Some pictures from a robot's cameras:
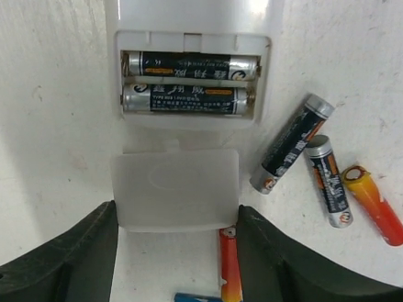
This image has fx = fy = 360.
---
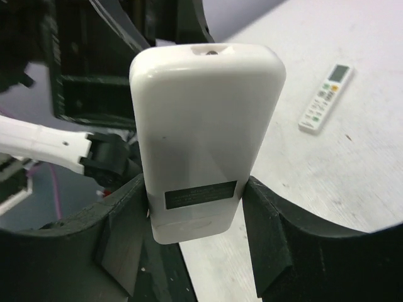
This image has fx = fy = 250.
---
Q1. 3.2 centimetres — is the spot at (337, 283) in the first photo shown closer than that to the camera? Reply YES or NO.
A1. NO

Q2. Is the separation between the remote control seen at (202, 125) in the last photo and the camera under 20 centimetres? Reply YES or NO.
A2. YES

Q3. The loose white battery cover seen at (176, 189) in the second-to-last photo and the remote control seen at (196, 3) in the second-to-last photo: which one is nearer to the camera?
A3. The remote control is the nearer one.

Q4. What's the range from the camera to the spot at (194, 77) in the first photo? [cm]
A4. Roughly 11.7 centimetres.

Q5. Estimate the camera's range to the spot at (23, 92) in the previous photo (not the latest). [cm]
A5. Around 13.5 centimetres.

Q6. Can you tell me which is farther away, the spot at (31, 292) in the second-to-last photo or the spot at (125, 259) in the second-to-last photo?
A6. The spot at (125, 259) in the second-to-last photo is further away.

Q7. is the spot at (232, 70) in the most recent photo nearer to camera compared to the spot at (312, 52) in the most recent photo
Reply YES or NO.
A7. YES

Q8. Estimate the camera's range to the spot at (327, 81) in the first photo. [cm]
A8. Estimated at 13.6 centimetres.

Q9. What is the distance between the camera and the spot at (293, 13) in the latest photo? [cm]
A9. 59.0 centimetres.

